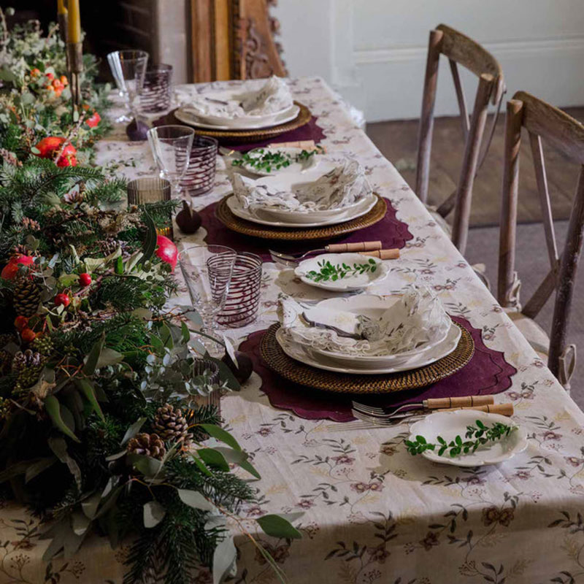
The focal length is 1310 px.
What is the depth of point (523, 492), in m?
1.76
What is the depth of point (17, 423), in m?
1.73
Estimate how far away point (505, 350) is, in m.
2.10
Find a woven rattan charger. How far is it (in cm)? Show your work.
Position in the image: (363, 381)
Endpoints: (266, 363), (461, 368)
Span in pixels = sqrt((461 - 266)^2 + (368 - 363)^2) = 195 px
True span: about 29.7 cm
Depth = focal length * true span / span in pixels = 1310 * 29.7 / 195 = 199.5 cm
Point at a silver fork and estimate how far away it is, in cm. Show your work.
Position in the image: (427, 404)
Endpoints: (354, 409), (494, 398)
Span in pixels = sqrt((494 - 354)^2 + (409 - 398)^2) = 140 px
True span: about 20.7 cm
Depth = focal length * true span / span in pixels = 1310 * 20.7 / 140 = 193.7 cm
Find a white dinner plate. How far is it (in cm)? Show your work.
Position in the image: (346, 369)
Endpoints: (287, 355), (455, 347)
Span in pixels = sqrt((455 - 287)^2 + (355 - 347)^2) = 168 px
True span: about 25.9 cm
Depth = focal length * true span / span in pixels = 1310 * 25.9 / 168 = 202.0 cm
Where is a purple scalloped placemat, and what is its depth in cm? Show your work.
Position in the image: (340, 406)
Endpoints: (263, 391), (515, 371)
Span in pixels = sqrt((515 - 263)^2 + (391 - 371)^2) = 253 px
True span: about 38.4 cm
Depth = focal length * true span / span in pixels = 1310 * 38.4 / 253 = 198.8 cm
